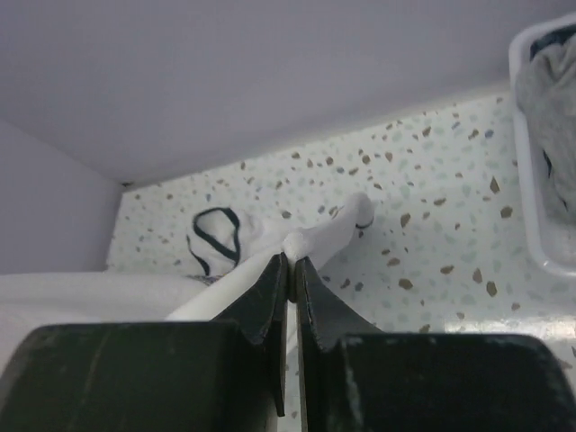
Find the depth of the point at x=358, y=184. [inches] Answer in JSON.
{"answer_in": 24.5}

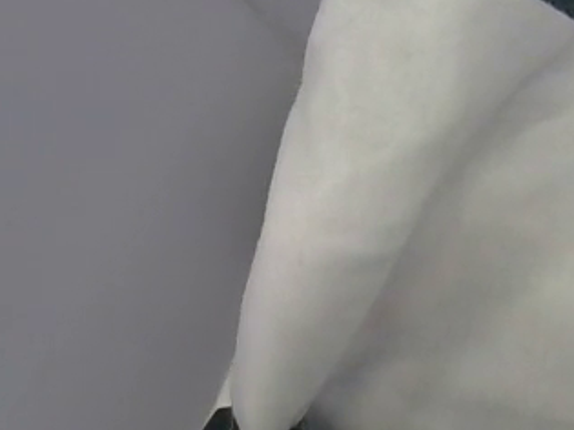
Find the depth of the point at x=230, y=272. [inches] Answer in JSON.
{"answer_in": 10.5}

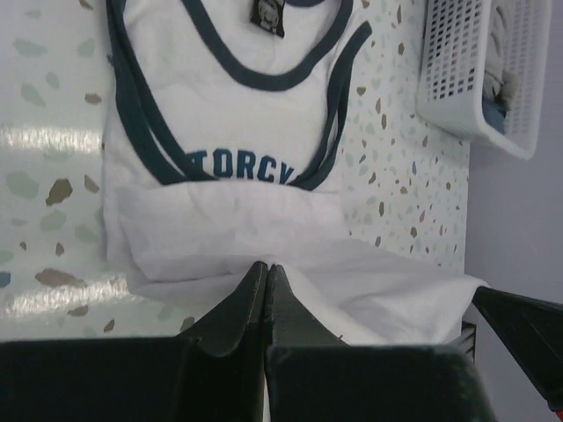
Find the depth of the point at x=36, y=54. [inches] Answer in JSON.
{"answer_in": 8.5}

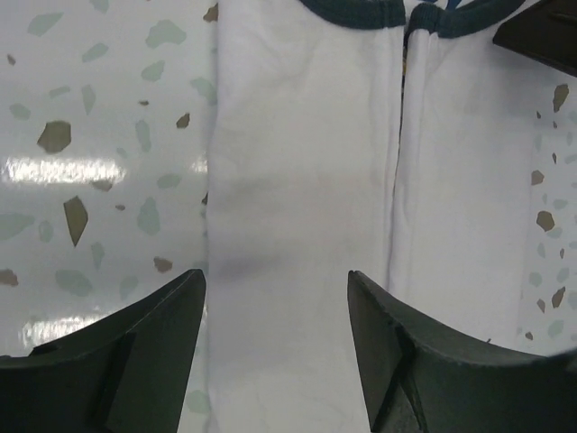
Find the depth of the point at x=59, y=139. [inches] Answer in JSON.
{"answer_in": 7.3}

